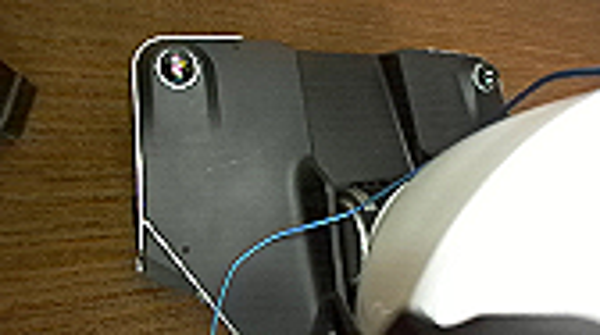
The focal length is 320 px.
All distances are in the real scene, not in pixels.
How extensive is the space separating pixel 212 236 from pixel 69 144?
0.282m

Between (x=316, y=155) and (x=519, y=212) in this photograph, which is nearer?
(x=519, y=212)

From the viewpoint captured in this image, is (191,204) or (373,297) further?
(191,204)

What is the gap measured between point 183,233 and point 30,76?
39.2cm

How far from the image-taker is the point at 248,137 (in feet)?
1.456

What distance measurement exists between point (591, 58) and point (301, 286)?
114.1 centimetres

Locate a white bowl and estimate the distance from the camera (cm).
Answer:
(501, 215), 10.9 cm

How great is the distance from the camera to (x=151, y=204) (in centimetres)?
38.7

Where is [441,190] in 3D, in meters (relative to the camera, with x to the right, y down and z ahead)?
(0.057, 0.009, 0.131)

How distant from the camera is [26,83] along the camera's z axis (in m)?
0.574

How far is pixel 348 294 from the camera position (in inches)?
15.61

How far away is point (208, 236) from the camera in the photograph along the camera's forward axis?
1.299 feet

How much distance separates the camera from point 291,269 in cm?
41.2

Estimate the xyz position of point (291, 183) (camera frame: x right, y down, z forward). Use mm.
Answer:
(-12, 22, 442)

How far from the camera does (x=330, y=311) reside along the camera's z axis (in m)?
0.123

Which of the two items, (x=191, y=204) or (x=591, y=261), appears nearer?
(x=591, y=261)

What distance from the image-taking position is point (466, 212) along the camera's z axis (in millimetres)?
111

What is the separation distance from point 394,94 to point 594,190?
49.7cm
